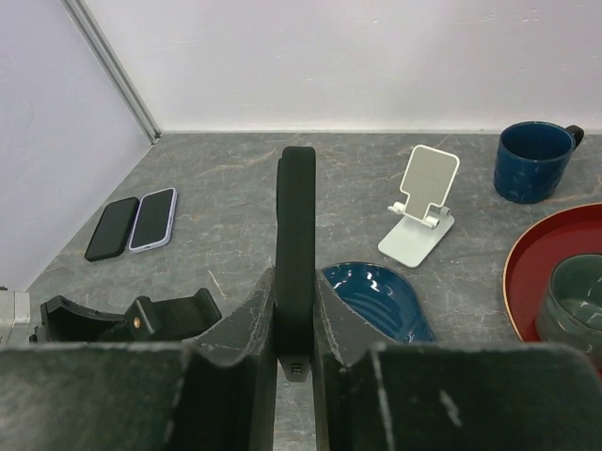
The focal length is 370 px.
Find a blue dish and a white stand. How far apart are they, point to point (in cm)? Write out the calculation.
Blue dish: pixel (381, 296), depth ~ 46.6 cm
White stand: pixel (431, 169), depth ~ 47.2 cm
Gap across the image ~ 17.5 cm
Depth gap = 47.2 - 46.6 = 0.6 cm
Total distance = sqrt(gap across the image**2 + depth gap**2) = sqrt(17.5**2 + 0.6**2) = 17.5 cm
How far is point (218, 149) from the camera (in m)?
0.821
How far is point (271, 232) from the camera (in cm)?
61.2
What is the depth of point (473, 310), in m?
0.444
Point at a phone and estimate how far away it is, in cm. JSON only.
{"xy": [153, 223], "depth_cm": 68.5}
